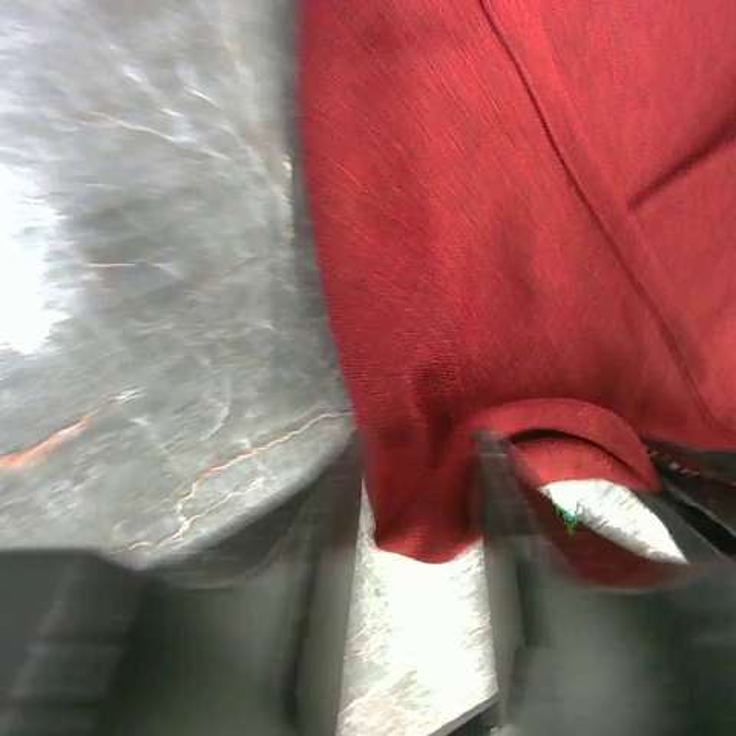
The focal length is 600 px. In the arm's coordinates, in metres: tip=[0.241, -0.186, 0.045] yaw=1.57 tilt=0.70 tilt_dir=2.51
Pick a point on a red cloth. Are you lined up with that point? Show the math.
Red cloth: at (592, 210)
Going straight down, the gripper lands at: (380, 410)
Offset right in the picture ~ 0.079 m
Offset up in the picture ~ 0.051 m
Picture right, in the arm's axes = (cos(yaw), sin(yaw)) = (cos(1.57), sin(1.57)) = (0.001, 1.000)
Picture up, in the arm's axes = (-sin(yaw), cos(yaw)) = (-1.000, 0.001)
Move = offset right * picture right + offset up * picture up = 0.079 * (0.001, 1.000) + 0.051 * (-1.000, 0.001) = (-0.051, 0.079) m
New position = tip + move = (0.241, -0.186) + (-0.051, 0.079) = (0.190, -0.107) m
Length of the move = sqrt((-0.051)**2 + 0.079**2) = 0.094 m
Lined up (within 0.02 m)? 0.094 >= 0.02, so no
